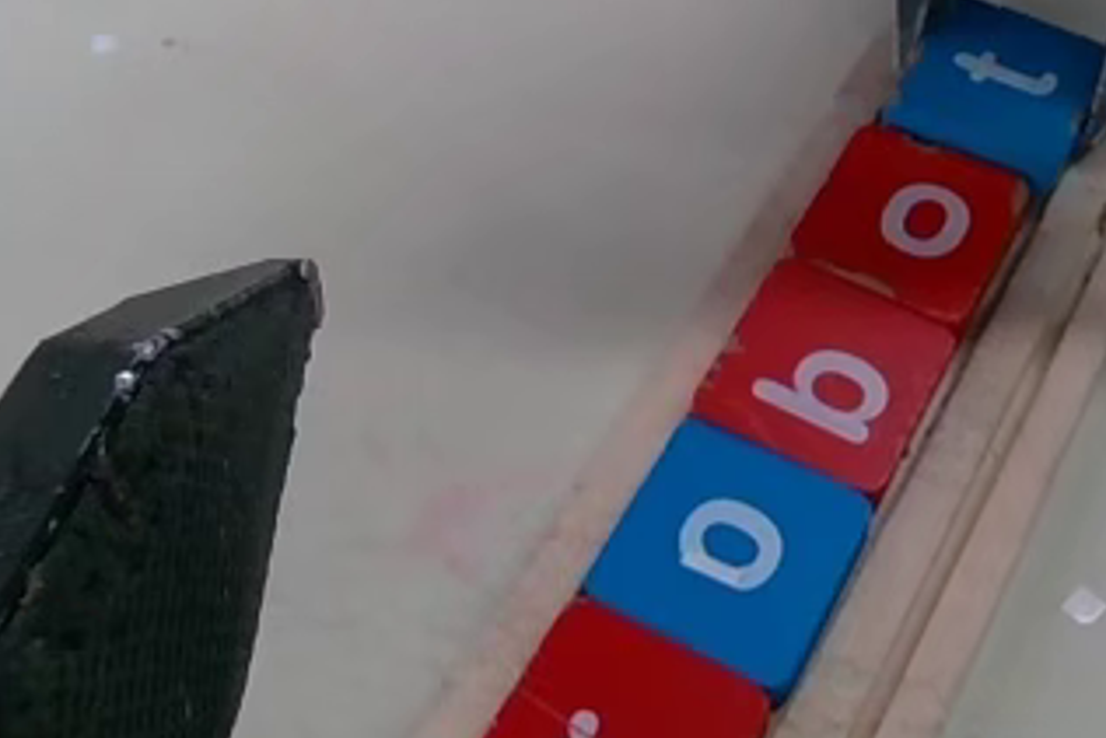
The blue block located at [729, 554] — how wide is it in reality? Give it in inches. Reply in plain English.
The true width of the blue block located at [729, 554] is 1.2 in.
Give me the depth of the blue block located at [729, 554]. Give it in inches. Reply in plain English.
In this image, the depth of the blue block located at [729, 554] is roughly 7.3 in.
